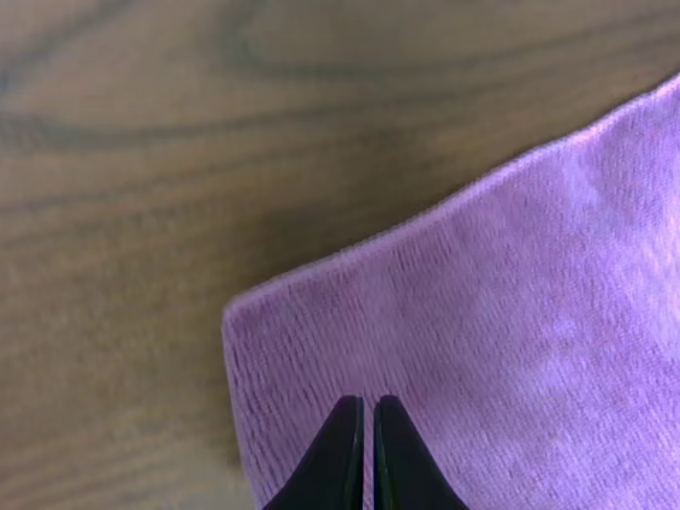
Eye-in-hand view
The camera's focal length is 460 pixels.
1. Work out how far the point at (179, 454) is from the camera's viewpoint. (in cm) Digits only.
13.9
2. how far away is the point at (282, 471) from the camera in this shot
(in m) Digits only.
0.130
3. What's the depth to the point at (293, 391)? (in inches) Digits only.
5.4
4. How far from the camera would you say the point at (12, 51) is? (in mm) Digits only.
173
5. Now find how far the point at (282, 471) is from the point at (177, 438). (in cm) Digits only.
3.5
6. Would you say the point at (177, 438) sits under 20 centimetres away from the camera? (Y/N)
Y
